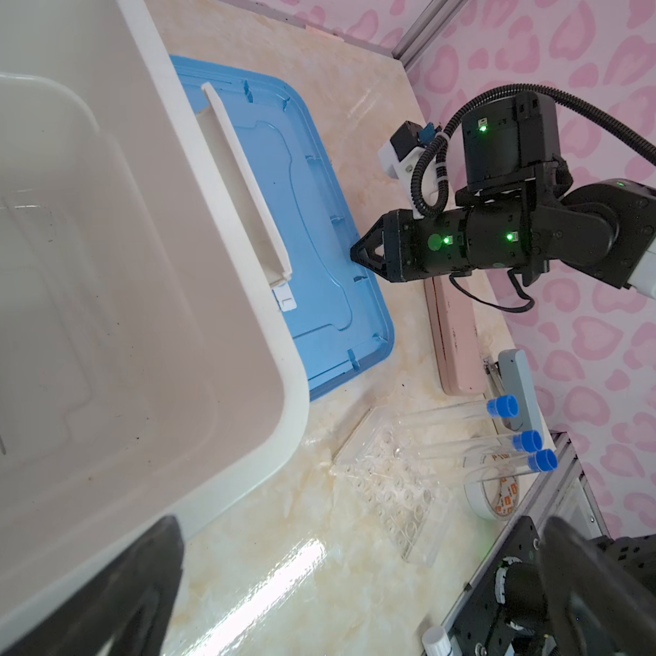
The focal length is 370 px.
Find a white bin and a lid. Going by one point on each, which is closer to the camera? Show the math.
White bin: pixel (27, 144), depth ≈ 22.2 cm
Lid: pixel (336, 315), depth ≈ 40.5 cm
Comparison: 22.2 < 40.5
Closer to the camera: white bin
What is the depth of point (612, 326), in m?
0.591
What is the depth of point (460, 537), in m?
0.439
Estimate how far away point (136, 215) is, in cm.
20.1
